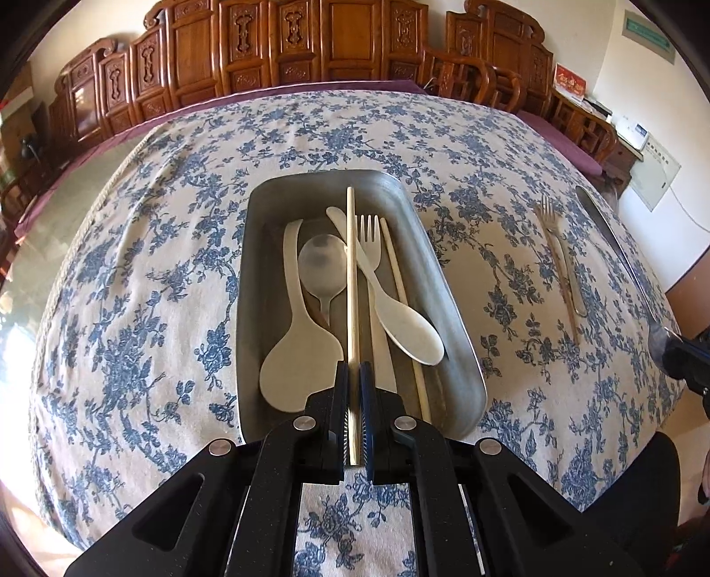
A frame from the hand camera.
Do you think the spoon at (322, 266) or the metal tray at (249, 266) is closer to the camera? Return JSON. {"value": "metal tray"}
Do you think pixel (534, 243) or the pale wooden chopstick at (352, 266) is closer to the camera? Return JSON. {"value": "pale wooden chopstick at (352, 266)"}
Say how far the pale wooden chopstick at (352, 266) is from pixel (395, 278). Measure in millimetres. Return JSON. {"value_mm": 68}
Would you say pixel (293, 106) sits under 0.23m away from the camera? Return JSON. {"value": false}
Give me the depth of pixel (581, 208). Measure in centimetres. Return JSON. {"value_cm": 32.5}
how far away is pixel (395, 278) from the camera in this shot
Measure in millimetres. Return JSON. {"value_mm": 216}
